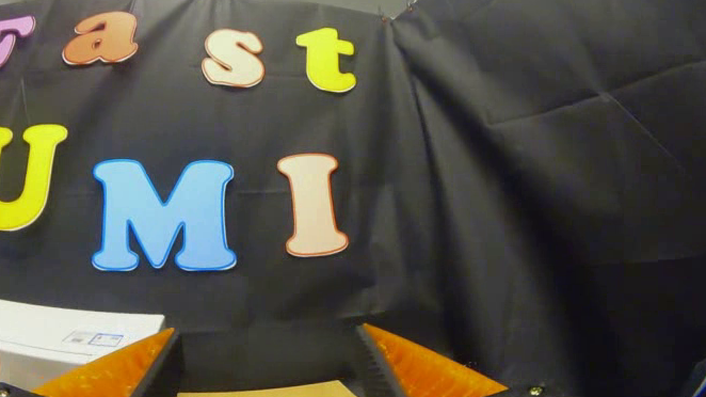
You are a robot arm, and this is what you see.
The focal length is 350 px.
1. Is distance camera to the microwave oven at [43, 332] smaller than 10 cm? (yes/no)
no
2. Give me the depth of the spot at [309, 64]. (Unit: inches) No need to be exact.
40 in
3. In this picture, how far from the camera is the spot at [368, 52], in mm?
1150 mm
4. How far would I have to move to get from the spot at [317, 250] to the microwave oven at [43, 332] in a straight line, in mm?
652 mm
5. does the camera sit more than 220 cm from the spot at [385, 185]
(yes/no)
no
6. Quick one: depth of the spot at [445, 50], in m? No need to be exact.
0.99 m
